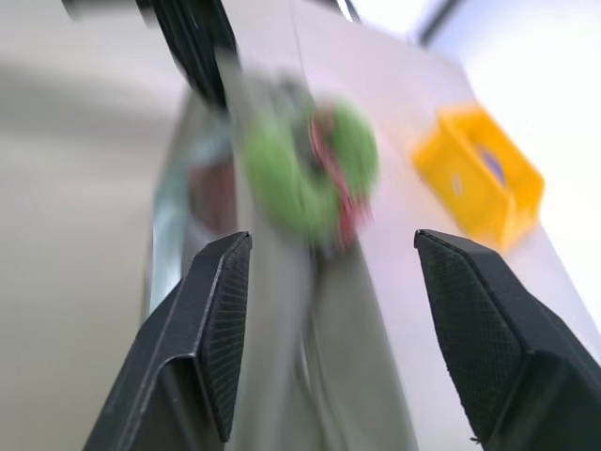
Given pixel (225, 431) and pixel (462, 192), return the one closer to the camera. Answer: pixel (225, 431)
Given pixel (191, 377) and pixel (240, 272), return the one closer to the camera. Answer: pixel (191, 377)
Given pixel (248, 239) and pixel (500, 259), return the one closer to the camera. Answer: pixel (500, 259)
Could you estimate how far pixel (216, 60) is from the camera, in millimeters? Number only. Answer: 191
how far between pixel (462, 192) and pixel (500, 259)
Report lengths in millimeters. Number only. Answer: 439
